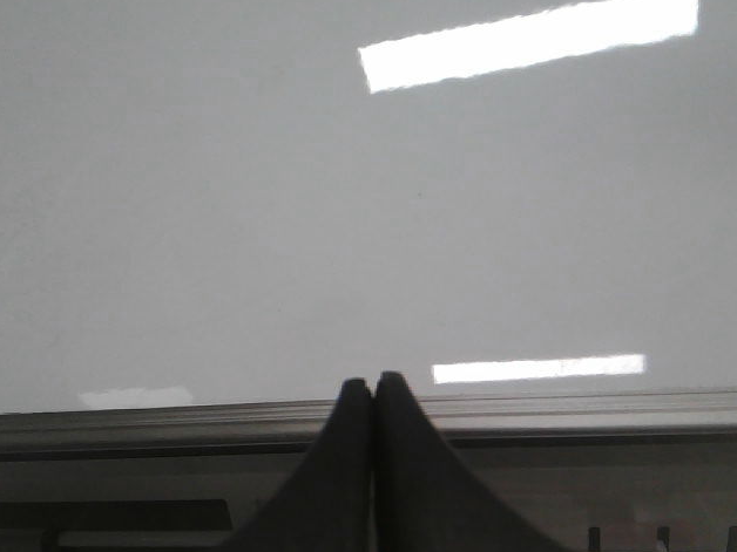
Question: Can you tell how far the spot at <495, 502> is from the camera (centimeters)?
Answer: 7.3 centimeters

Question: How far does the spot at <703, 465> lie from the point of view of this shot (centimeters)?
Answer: 29.3 centimeters

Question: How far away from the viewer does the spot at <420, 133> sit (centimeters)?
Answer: 32.5 centimeters

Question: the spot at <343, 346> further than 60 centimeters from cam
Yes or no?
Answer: no

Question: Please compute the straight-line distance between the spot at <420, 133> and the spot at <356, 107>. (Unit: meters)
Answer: 0.042 meters

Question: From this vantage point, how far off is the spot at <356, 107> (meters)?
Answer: 0.335 meters

